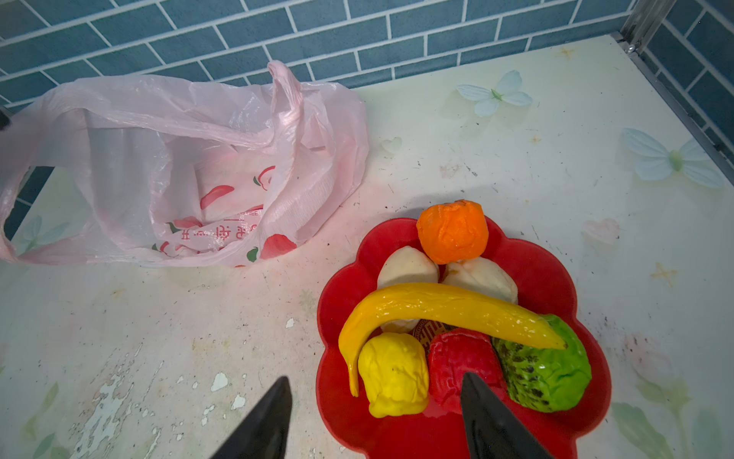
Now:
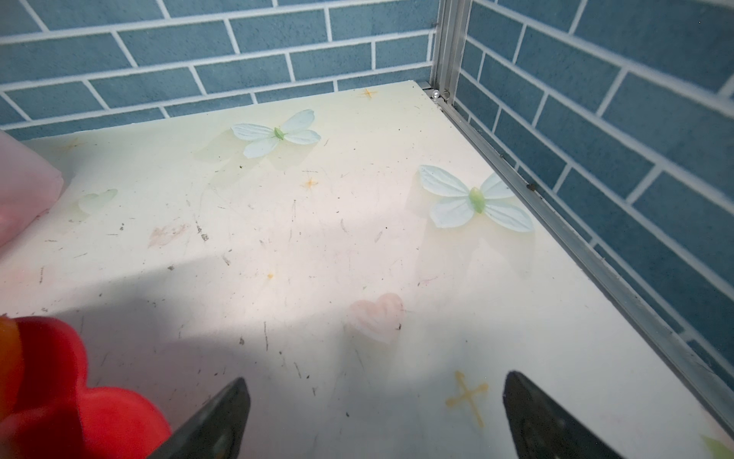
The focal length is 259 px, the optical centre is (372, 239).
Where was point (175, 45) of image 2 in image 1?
[422, 20]
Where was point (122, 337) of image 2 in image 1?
hidden
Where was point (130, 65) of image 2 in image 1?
[386, 38]
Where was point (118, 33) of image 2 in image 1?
[390, 15]
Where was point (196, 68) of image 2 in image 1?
[428, 36]
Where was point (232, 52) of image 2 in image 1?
[459, 21]
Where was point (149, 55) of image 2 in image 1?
[402, 29]
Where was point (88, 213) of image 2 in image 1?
[392, 153]
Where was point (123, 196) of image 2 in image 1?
[406, 142]
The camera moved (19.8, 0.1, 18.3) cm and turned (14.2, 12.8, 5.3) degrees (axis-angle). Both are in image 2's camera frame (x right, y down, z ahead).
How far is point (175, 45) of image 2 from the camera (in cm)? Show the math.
Same point in image 1: (422, 20)
Lens distortion: small, but non-square pixels can throw off triangulation
Depth ≈ 32.4 cm
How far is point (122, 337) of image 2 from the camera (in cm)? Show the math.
Same point in image 1: hidden, so can't triangulate
Depth ≈ 17.0 cm
